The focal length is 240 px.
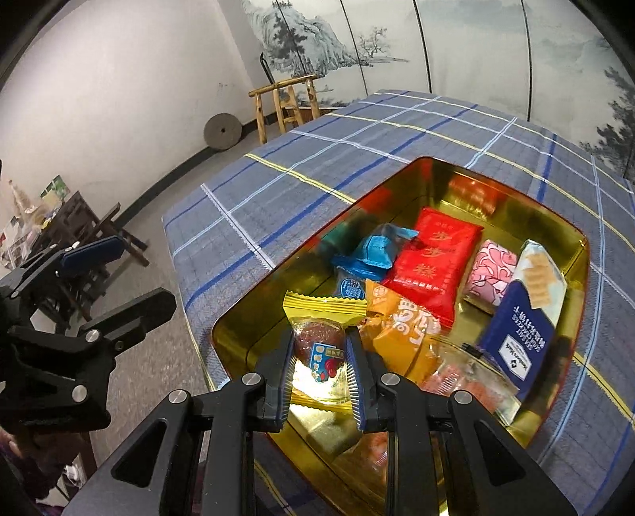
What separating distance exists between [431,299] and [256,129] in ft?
10.974

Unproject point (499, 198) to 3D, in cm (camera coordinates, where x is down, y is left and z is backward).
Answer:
(-6.1, -15.5, -16.1)

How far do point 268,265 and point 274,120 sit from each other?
3215 millimetres

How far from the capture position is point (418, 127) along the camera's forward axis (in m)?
0.349

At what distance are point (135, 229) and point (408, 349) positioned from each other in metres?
2.834

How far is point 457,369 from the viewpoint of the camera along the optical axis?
98 millimetres

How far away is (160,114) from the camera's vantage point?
191.6 centimetres

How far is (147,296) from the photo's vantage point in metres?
0.095

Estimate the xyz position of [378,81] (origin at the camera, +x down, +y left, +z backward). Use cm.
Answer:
(-107.7, -34.6, -106.8)

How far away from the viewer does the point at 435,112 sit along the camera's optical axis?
38.7cm

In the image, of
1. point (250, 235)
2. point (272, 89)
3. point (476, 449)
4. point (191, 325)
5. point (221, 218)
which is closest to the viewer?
point (476, 449)

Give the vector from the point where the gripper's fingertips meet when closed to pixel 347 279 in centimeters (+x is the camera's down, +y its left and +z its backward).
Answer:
(-2.9, -1.9, -3.8)

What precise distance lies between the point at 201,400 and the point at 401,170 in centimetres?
20.8

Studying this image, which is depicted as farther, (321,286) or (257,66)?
(257,66)

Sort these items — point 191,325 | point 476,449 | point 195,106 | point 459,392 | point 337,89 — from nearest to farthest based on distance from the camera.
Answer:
point 476,449
point 459,392
point 191,325
point 337,89
point 195,106

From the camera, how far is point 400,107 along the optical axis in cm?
43.8

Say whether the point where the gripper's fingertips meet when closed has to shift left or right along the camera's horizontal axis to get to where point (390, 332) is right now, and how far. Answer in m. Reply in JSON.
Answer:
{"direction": "right", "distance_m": 0.038}

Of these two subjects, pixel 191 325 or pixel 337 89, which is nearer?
pixel 191 325

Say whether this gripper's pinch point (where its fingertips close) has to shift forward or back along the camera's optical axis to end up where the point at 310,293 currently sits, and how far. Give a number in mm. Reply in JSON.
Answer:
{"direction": "forward", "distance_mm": 63}

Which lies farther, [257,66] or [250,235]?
[257,66]

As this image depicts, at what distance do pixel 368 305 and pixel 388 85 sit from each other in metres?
1.421

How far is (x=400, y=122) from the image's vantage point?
1.228 ft

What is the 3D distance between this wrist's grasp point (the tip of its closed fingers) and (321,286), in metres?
0.069

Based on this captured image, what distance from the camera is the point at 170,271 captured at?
140.1cm

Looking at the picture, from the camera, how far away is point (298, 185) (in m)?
0.307

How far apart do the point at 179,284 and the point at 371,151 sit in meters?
0.313

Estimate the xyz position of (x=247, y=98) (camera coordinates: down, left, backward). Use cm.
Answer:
(-215.8, 89.4, -245.2)
